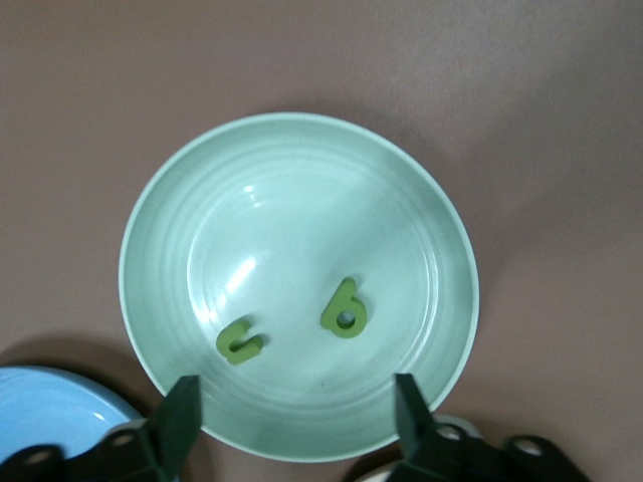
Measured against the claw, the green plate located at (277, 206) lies left.
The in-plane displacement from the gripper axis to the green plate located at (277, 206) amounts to 0.6in left and 2.9in up.
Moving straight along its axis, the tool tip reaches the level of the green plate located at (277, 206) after 2.7in.
